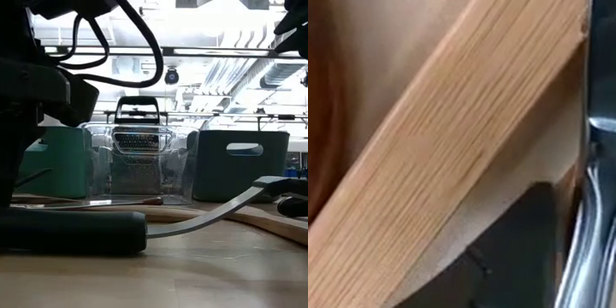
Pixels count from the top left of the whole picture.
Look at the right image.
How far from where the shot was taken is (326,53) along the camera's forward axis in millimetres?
73

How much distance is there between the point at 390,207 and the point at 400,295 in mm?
15

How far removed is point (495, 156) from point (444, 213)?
0.01 meters

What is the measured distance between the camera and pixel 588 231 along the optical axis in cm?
8.1

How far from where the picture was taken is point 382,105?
75 mm

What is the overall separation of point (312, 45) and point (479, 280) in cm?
3.7

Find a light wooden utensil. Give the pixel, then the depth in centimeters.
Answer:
(430,115), 7.2 centimeters

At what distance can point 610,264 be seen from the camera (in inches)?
3.23

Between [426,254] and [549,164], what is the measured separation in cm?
2.3

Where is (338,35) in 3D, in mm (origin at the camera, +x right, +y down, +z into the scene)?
(-16, -16, 73)

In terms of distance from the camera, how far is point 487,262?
71 mm

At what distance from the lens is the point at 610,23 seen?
69 millimetres

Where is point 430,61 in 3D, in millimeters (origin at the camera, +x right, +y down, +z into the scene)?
(-4, -12, 70)

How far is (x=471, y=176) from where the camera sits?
0.245 ft

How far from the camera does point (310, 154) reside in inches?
3.02
